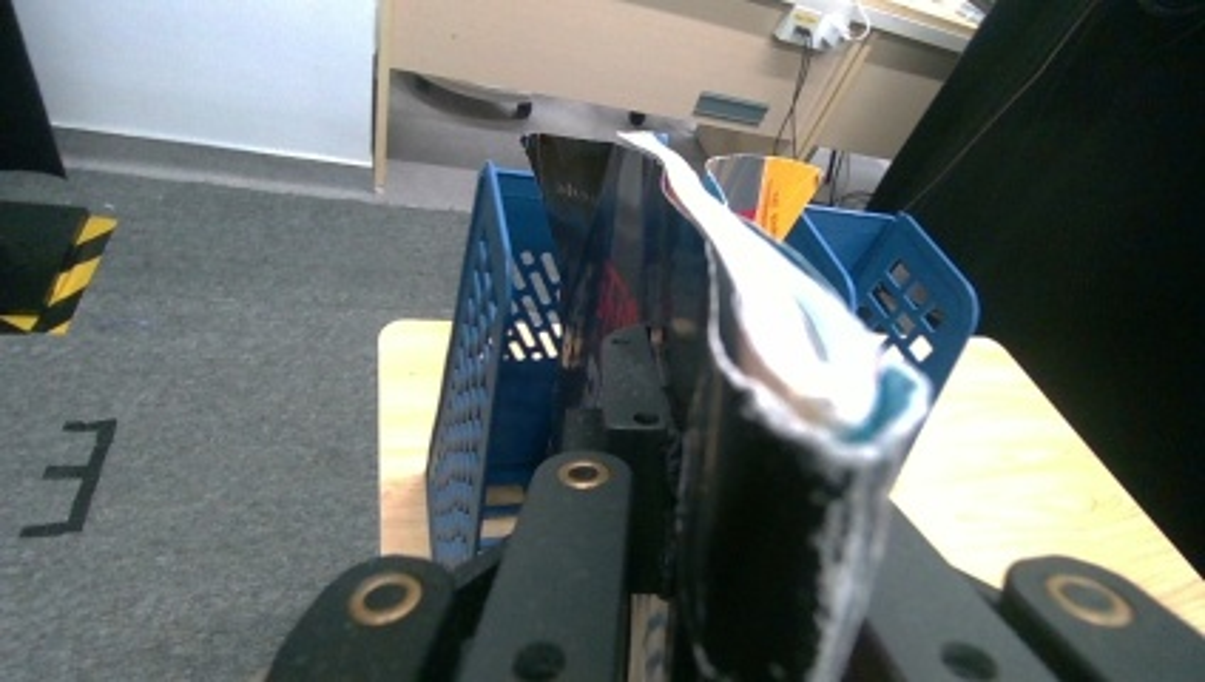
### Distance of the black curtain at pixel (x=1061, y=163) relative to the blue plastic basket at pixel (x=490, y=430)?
178cm.

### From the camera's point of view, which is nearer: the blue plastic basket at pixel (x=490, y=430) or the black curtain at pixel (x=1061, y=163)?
The blue plastic basket.

